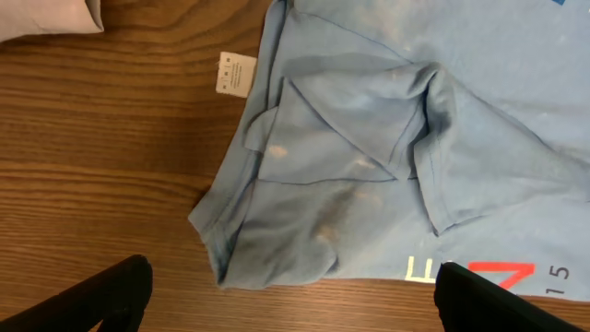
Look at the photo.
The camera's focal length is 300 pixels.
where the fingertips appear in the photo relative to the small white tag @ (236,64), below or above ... Below.
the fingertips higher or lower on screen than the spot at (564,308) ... Higher.
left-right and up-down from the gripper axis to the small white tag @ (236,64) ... Left 4cm, up 5cm.
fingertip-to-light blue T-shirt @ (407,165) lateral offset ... Right 7cm.
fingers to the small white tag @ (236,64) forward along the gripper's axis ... 14cm.
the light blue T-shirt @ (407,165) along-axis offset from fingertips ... 10cm.
